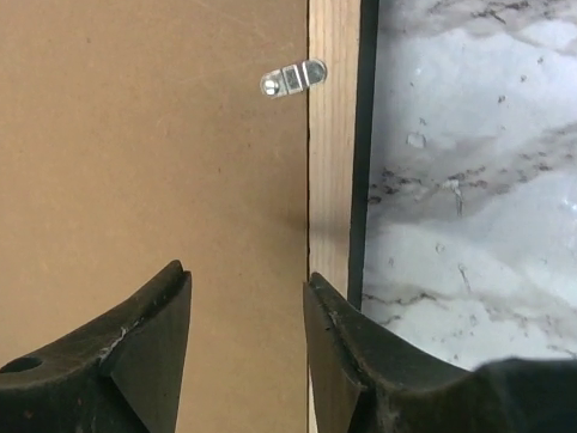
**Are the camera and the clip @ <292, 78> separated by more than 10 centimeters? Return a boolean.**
True

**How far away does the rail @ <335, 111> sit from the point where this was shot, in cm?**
14.8 centimeters

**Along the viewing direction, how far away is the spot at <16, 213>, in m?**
0.242 meters

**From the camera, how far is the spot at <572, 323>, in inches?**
6.3 inches

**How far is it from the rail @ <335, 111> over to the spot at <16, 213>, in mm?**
189 millimeters

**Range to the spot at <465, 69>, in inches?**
5.7 inches

